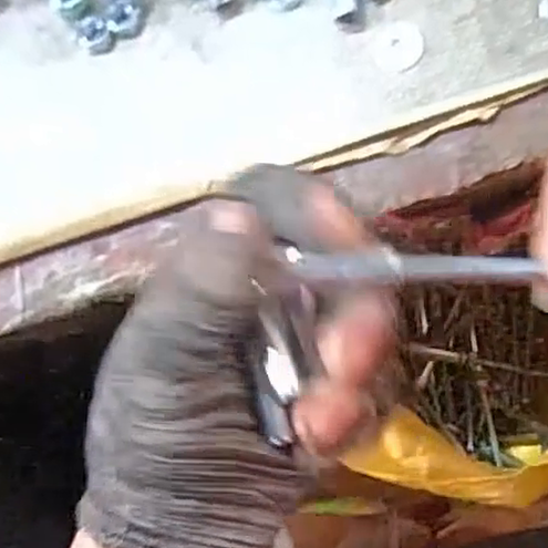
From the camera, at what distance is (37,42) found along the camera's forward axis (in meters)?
0.353

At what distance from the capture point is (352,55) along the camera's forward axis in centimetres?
32.5

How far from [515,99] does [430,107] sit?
0.035m

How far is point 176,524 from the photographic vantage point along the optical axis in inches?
9.40

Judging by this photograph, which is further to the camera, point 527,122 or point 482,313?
point 482,313

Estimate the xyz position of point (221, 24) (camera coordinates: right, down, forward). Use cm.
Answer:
(-2.1, -10.5, 33.9)

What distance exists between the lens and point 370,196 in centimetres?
31.6

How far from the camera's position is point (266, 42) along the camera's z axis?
33.4 cm

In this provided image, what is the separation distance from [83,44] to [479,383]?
386 mm

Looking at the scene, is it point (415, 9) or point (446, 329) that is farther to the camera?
point (446, 329)

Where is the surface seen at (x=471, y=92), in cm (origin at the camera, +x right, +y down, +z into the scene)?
(8.2, -7.5, 31.4)

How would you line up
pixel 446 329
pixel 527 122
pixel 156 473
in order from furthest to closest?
pixel 446 329 → pixel 527 122 → pixel 156 473

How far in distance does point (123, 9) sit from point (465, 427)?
0.393 metres

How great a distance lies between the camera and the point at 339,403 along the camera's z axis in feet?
0.767

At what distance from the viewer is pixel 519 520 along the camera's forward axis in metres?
0.415

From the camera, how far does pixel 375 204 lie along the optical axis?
31.5 cm

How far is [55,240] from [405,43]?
0.165 m

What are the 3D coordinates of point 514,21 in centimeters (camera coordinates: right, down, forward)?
(10.1, -10.5, 31.7)

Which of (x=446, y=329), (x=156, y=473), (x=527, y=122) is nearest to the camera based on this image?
(x=156, y=473)

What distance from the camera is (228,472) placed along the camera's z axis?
23.8 centimetres

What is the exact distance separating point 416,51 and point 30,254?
0.180 meters

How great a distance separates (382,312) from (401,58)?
138 mm

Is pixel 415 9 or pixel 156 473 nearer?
pixel 156 473
